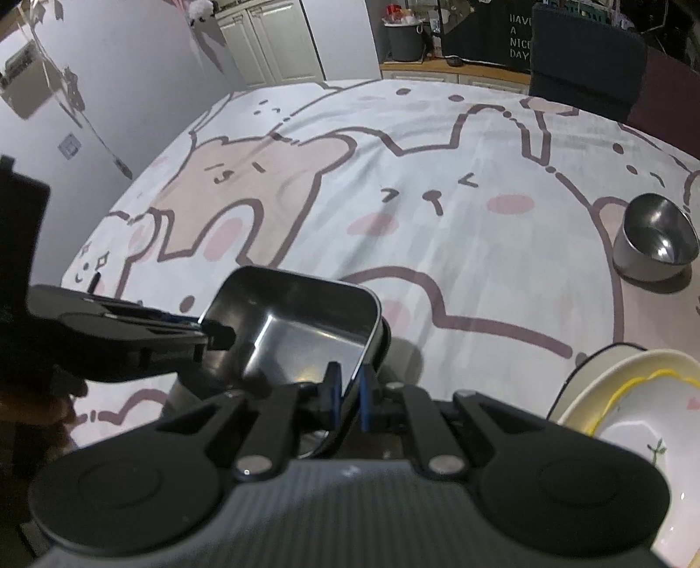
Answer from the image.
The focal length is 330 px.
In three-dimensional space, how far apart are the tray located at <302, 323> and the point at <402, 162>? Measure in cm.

About 22.5 cm, straight-line.

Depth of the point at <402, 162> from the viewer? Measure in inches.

It's roughly 13.7 in from the lens.

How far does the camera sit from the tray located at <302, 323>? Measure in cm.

The camera is 24.5 cm from the tray located at <302, 323>.

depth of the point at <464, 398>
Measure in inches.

3.2 in or so.

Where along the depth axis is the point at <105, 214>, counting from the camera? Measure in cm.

Looks like 70.6 cm.

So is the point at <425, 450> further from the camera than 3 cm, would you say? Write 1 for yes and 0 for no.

1

